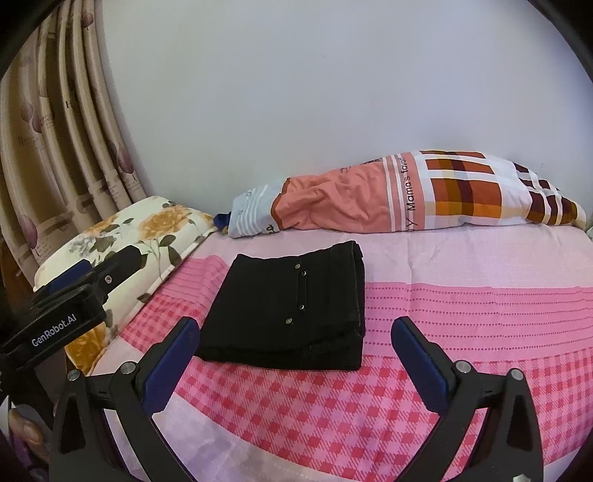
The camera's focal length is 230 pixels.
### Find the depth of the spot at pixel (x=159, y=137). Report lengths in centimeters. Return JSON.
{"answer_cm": 65.6}

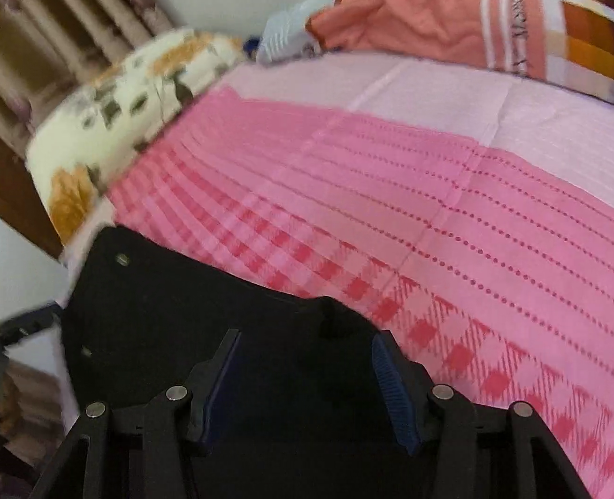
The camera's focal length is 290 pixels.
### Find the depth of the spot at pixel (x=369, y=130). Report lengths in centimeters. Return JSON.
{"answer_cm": 25.5}

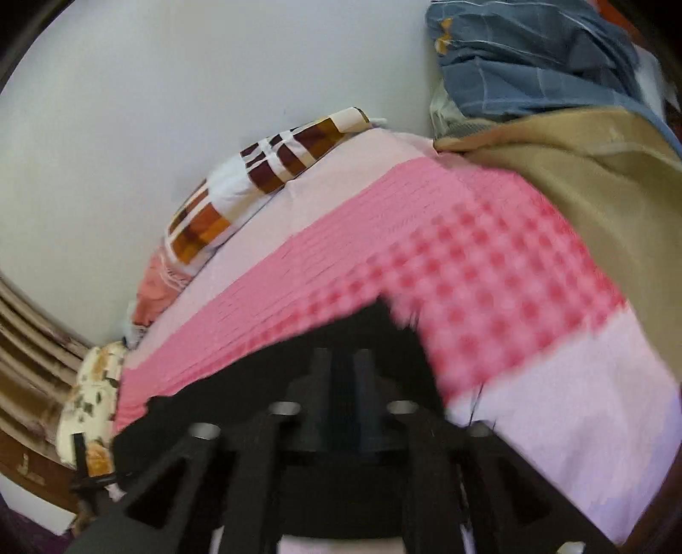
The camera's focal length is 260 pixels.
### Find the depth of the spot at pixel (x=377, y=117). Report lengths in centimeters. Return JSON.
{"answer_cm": 57.7}

